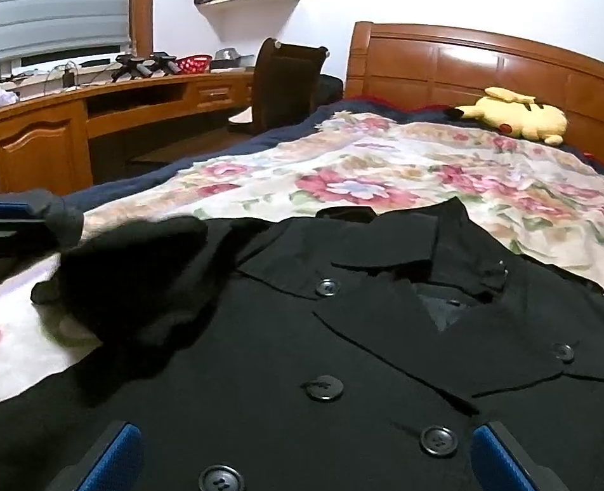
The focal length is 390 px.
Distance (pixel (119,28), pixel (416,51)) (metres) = 1.36
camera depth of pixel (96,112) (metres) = 1.20
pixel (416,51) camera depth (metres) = 1.67
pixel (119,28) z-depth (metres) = 1.56
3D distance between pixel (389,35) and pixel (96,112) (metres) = 1.31
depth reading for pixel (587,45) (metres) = 1.32
